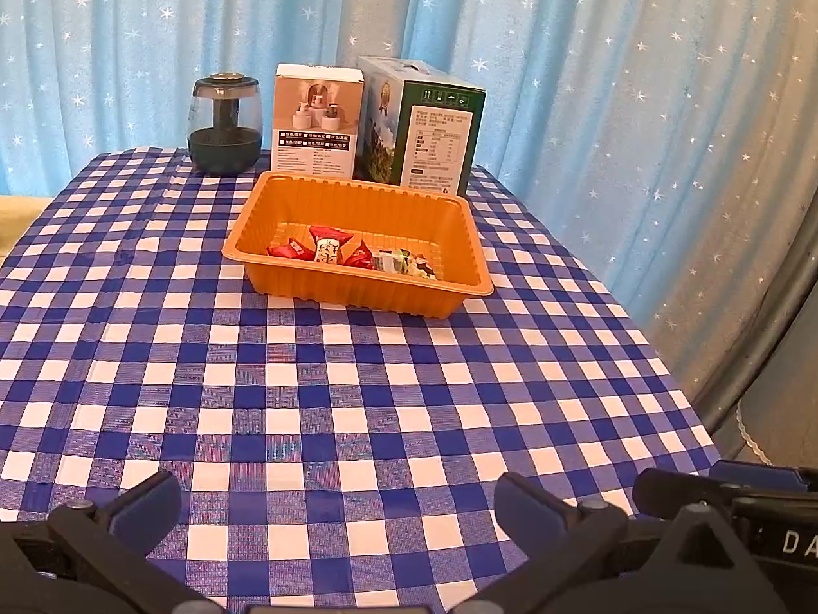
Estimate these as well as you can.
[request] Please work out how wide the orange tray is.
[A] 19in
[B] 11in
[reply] [B] 11in
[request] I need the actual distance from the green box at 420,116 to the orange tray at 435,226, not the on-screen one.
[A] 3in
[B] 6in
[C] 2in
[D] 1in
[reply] [B] 6in
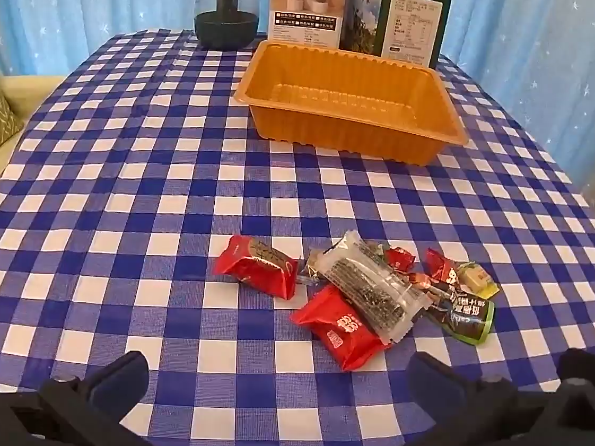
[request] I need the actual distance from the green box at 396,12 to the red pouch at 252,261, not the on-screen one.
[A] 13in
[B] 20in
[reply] [B] 20in
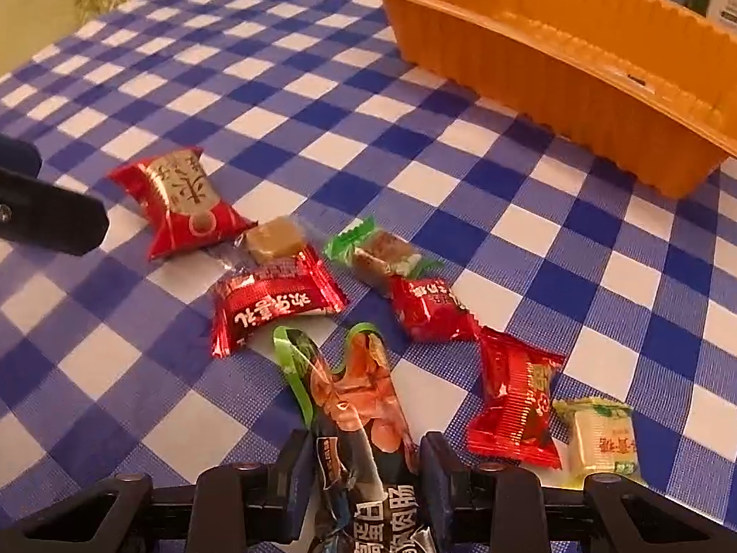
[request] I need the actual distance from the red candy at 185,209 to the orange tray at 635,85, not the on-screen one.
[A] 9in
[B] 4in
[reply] [A] 9in
